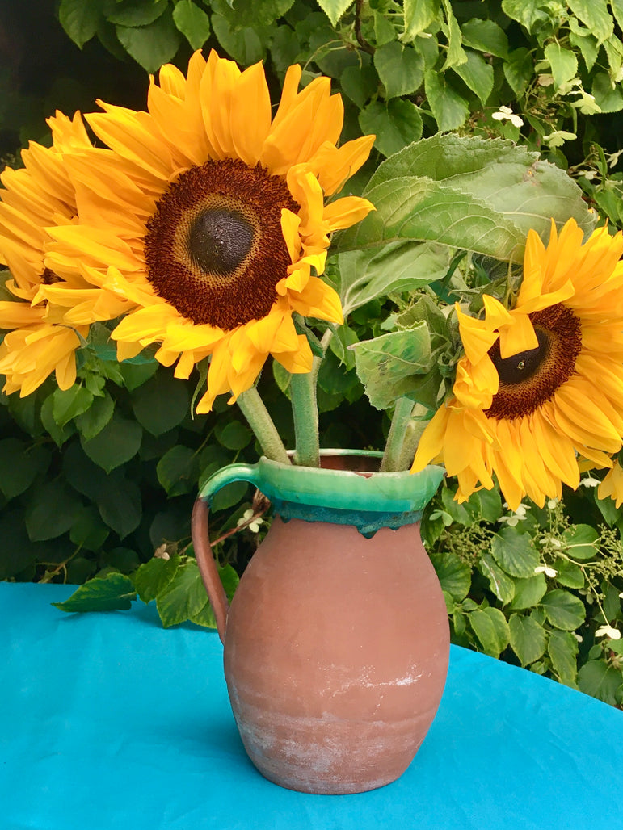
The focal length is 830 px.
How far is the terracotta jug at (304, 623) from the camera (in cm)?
48.6
